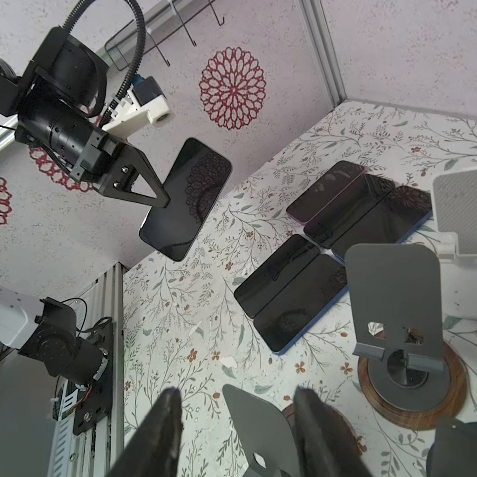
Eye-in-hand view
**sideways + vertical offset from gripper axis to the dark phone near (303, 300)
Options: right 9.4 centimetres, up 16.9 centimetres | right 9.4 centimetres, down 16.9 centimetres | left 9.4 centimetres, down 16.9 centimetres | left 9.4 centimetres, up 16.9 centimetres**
right 9.4 centimetres, down 16.9 centimetres

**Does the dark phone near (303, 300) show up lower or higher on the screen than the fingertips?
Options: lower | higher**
higher

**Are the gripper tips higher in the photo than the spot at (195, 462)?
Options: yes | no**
yes

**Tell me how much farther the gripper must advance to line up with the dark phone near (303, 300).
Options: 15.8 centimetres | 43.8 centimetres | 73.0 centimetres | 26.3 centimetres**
26.3 centimetres

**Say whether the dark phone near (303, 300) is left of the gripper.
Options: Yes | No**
No

